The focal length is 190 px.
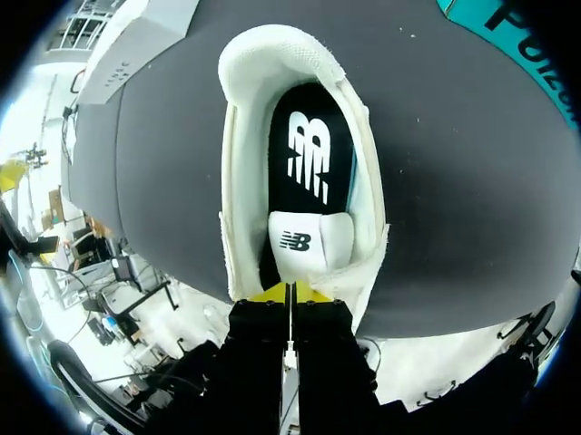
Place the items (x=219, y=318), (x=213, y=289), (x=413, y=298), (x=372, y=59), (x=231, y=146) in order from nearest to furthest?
1. (x=231, y=146)
2. (x=372, y=59)
3. (x=413, y=298)
4. (x=213, y=289)
5. (x=219, y=318)

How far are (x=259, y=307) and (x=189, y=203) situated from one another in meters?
0.20

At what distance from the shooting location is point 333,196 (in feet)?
0.38

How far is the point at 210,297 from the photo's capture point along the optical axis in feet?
4.63

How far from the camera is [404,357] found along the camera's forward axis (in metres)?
1.03

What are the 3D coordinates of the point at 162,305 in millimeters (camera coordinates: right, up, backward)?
(-1646, -1170, -1818)

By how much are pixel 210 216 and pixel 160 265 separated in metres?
0.19

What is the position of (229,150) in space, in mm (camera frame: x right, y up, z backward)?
(-34, 34, -96)

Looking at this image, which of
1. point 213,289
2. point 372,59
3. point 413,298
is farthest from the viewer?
point 213,289

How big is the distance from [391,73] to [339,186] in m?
0.13

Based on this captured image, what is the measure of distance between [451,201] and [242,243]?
0.18 m

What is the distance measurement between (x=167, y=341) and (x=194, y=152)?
3.73 meters

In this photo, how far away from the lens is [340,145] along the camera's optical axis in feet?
0.35

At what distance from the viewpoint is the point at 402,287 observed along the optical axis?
0.17 m

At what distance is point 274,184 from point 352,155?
54mm

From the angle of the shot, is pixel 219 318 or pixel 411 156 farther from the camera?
pixel 219 318

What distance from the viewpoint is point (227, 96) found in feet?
0.26

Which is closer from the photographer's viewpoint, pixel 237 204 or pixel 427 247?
pixel 237 204

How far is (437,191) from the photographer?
0.14 metres

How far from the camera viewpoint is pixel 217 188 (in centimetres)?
20.3

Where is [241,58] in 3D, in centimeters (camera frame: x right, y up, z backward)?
(-2.2, 6.8, -6.2)

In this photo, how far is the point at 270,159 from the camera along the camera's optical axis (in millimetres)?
125

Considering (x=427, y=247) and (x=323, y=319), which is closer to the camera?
(x=323, y=319)
